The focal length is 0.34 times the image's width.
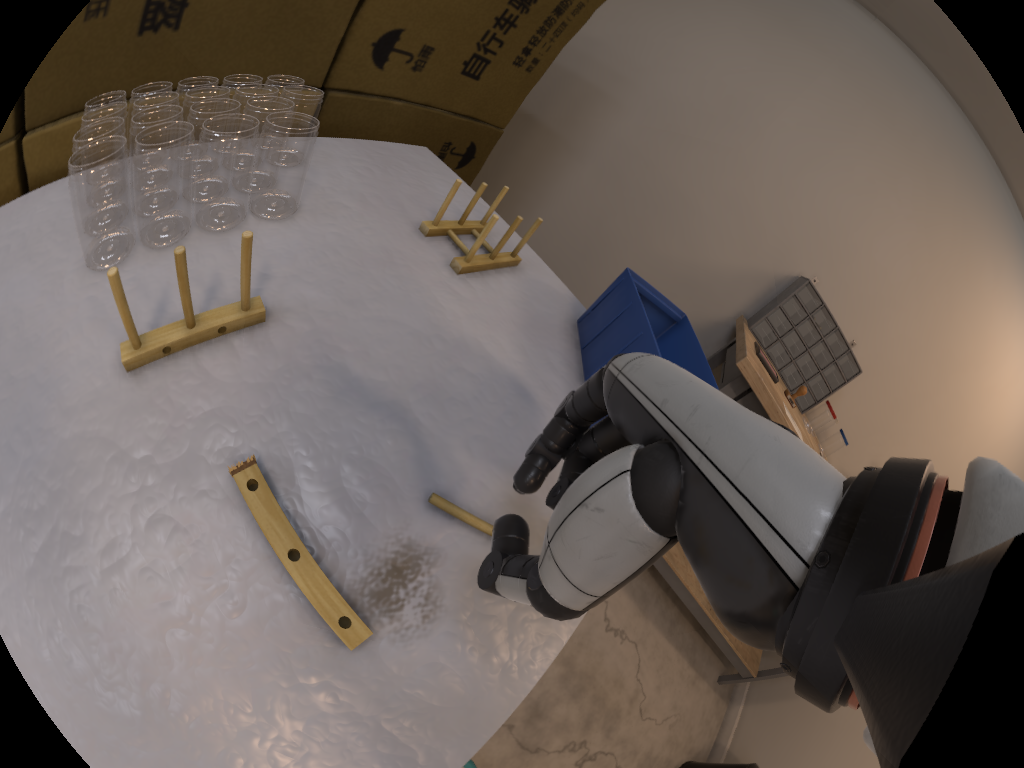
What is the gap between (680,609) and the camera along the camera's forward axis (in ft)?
4.262

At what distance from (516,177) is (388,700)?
5.969 feet

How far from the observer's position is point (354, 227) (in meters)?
0.377

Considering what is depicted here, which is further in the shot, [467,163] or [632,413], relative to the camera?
[467,163]

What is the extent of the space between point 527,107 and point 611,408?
5.821ft

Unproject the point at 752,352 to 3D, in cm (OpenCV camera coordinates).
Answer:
(65.8, -8.6, 77.8)

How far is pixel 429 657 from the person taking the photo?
184mm

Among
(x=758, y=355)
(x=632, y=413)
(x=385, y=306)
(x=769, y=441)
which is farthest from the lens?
(x=758, y=355)

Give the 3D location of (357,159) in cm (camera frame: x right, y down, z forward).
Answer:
(-27.3, -39.6, 47.4)

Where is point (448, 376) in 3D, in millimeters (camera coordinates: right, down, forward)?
(-63, -7, 337)

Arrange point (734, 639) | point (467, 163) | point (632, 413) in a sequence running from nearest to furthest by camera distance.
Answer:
point (632, 413) → point (467, 163) → point (734, 639)

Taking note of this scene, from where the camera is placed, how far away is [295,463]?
8.31 inches

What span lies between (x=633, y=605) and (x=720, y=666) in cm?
91.4

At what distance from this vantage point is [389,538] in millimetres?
222

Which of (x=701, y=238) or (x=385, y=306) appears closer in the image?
(x=385, y=306)

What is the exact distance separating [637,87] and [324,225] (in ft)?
4.705

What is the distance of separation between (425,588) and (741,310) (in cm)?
140.3

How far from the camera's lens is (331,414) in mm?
248

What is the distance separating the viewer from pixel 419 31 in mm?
401

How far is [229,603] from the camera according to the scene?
0.433ft

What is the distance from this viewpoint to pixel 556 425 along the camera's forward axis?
0.740 feet

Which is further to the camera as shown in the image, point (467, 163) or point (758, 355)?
point (467, 163)

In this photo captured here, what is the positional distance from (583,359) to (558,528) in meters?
0.390
